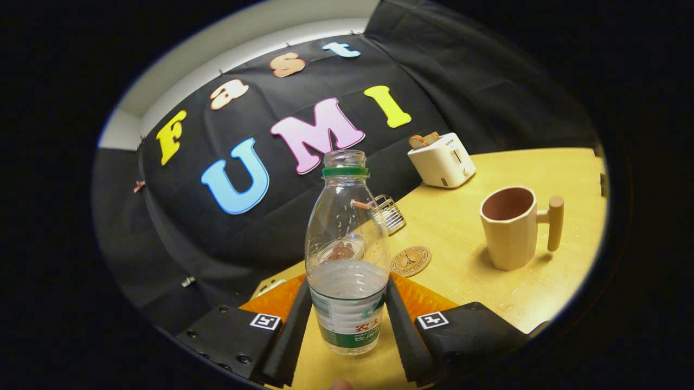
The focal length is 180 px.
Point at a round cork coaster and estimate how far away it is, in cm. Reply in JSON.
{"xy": [410, 260], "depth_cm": 33.6}
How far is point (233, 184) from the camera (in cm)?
63.2
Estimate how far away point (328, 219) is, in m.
0.108
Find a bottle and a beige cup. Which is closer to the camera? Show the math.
Bottle: pixel (348, 251), depth ≈ 10.3 cm
Beige cup: pixel (505, 212), depth ≈ 20.2 cm
Depths: 10.3 < 20.2
Answer: bottle
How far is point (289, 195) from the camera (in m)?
0.685
